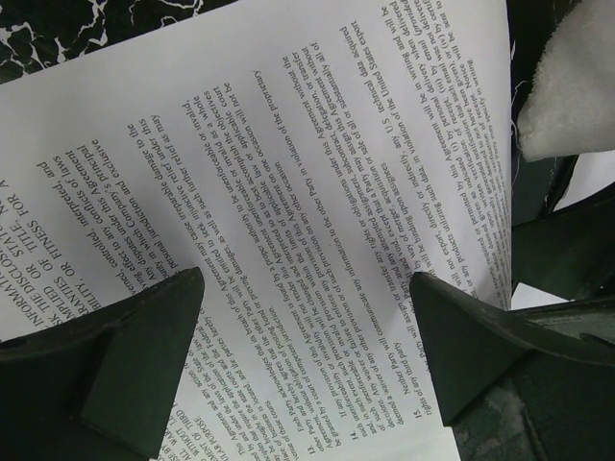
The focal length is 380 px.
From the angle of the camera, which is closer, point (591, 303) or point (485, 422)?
point (485, 422)

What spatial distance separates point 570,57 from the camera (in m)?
0.19

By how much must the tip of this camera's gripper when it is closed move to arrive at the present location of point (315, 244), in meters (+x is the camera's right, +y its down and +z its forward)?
(0.005, -0.015, 0.003)

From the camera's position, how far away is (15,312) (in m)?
0.12

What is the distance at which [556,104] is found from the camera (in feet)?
0.66

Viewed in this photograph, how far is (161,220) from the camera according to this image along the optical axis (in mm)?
138

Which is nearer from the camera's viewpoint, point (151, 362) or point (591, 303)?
point (151, 362)

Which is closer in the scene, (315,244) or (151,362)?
(151,362)

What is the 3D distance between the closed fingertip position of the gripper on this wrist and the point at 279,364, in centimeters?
3.8

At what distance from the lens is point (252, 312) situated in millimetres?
153

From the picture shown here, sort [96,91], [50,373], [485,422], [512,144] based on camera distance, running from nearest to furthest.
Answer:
[50,373]
[485,422]
[96,91]
[512,144]

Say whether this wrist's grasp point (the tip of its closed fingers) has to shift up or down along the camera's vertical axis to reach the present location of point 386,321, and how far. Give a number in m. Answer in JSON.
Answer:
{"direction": "down", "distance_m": 0.019}

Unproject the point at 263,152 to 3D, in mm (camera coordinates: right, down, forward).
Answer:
(-17, -31, 140)

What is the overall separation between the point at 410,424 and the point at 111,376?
14.7 centimetres

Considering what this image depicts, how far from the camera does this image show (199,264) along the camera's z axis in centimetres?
14.5

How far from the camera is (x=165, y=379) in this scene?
11.8 cm

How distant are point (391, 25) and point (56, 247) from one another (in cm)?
14.4

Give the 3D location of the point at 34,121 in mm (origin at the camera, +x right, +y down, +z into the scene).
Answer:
(-87, -36, 118)

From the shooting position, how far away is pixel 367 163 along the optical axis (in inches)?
5.84

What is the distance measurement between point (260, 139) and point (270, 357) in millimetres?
88

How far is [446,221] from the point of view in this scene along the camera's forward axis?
160 millimetres

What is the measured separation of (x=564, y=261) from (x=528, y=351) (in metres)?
0.17

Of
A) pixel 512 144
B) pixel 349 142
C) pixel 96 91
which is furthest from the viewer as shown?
pixel 512 144

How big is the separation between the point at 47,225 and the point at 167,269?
0.137ft

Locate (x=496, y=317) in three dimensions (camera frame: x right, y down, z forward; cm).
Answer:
(4.9, 2.2, 9.7)

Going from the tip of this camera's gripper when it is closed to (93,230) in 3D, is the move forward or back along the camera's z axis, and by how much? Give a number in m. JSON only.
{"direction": "back", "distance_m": 0.019}

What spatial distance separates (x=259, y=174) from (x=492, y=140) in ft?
0.33
